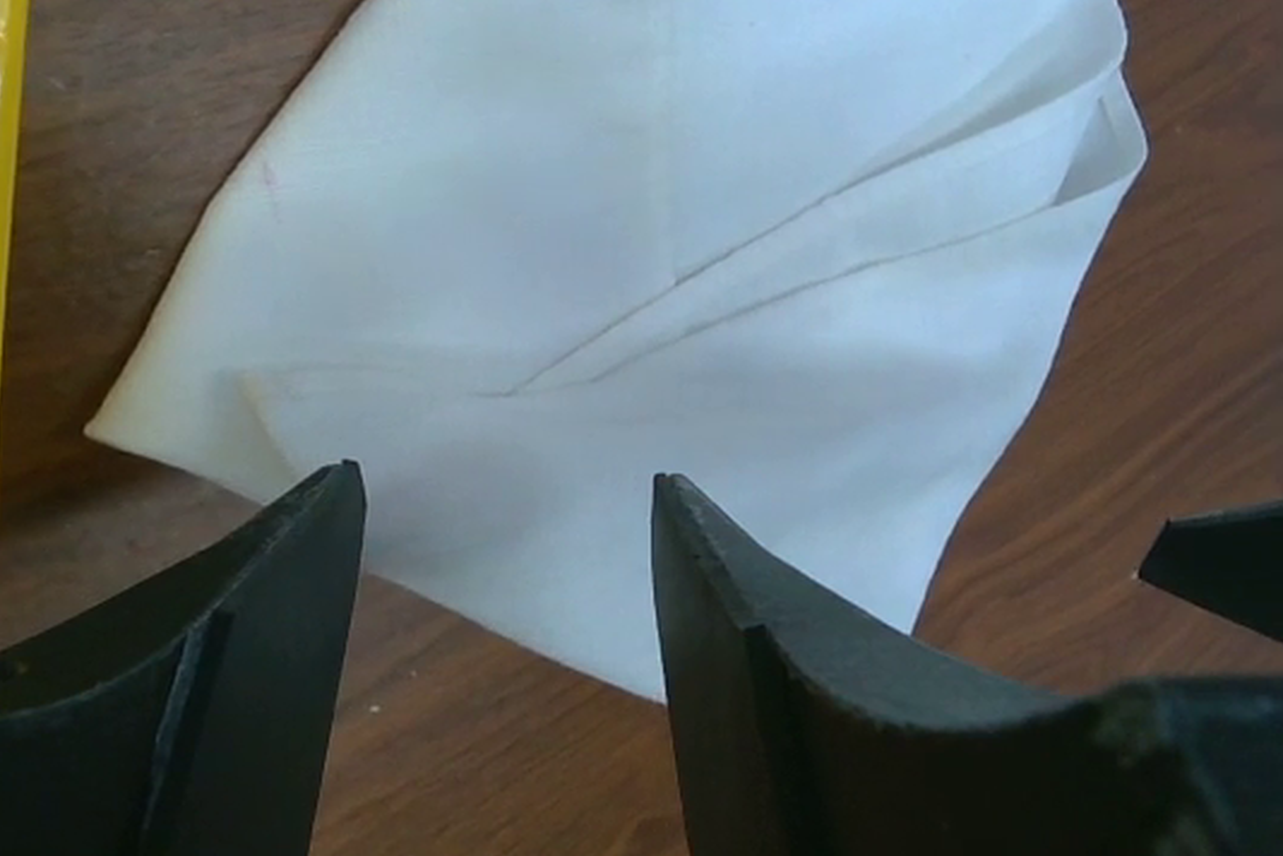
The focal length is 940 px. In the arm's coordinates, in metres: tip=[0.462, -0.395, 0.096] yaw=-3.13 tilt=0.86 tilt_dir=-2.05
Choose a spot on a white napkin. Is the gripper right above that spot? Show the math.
White napkin: at (714, 162)
Going straight down, the gripper lands at: (375, 423)
Gap right in the image ≈ 0.098 m
Gap up in the image ≈ 0.060 m
Image right, in the arm's axes = (cos(yaw), sin(yaw)) = (cos(-3.13), sin(-3.13)) = (-1.000, -0.012)
Image up, in the arm's axes = (-sin(yaw), cos(yaw)) = (0.012, -1.000)
Move = gap right × image right + gap up × image up = 0.098 × (-1.000, -0.012) + 0.060 × (0.012, -1.000) = (-0.097, -0.061) m
New position = tip + move = (0.462, -0.395) + (-0.097, -0.061) = (0.365, -0.456) m
Length of the move = √((-0.097)² + (-0.061)²) = 0.115 m
Lined up (within 0.02 m)? 0.115 ≥ 0.02, so no
